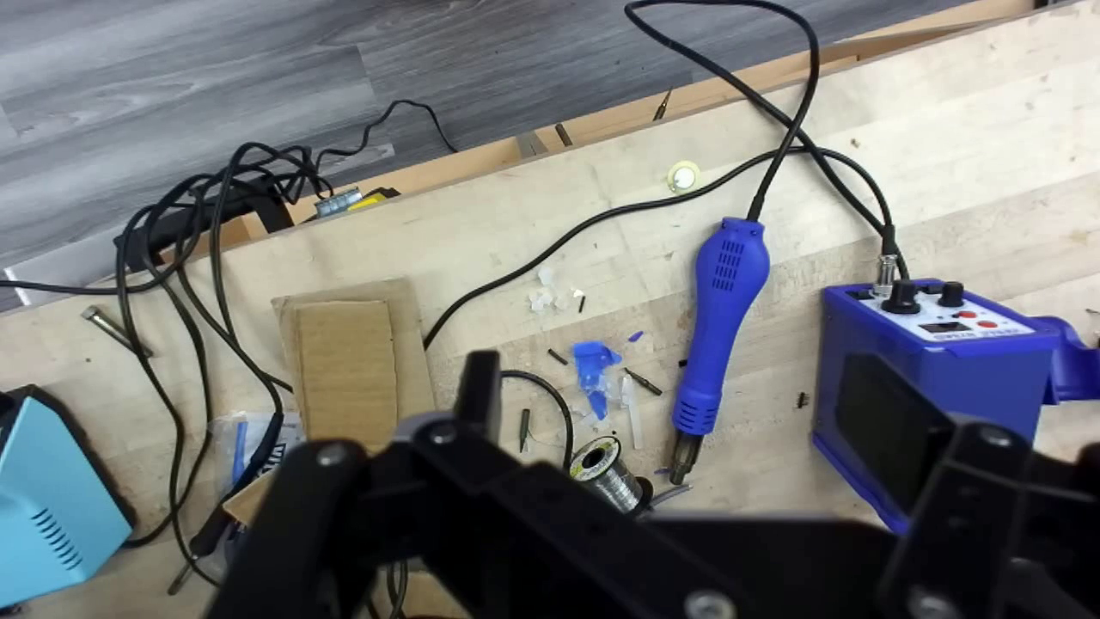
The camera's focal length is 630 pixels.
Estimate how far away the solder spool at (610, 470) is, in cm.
54.9
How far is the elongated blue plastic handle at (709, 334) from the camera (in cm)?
52.6
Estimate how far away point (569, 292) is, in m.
0.522
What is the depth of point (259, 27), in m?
1.279
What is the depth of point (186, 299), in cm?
49.4
